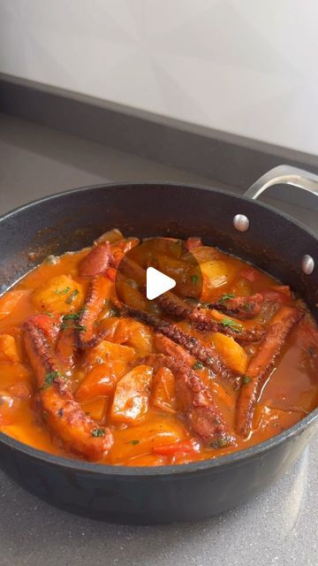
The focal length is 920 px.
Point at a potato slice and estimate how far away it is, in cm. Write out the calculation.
Position in the image: (146, 436)
Endpoints: (109, 452), (182, 422)
Span in the image = sqrt((182 - 109)^2 + (452 - 422)^2) = 79 px
True span ≈ 5.6 cm
Distance from the camera = focal length * true span / span in the image = 920 * 5.6 / 79 = 65.2 cm
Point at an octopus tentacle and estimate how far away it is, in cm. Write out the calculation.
Position in the image: (189, 310)
Endpoints: (120, 268), (260, 339)
Span in the image = sqrt((260 - 120)^2 + (339 - 268)^2) = 157 px
True span ≈ 13.0 cm
Distance from the camera = focal length * true span / span in the image = 920 * 13.0 / 157 = 76.2 cm
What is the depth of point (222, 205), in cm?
82.9
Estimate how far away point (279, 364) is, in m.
0.734
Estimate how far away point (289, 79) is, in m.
0.905
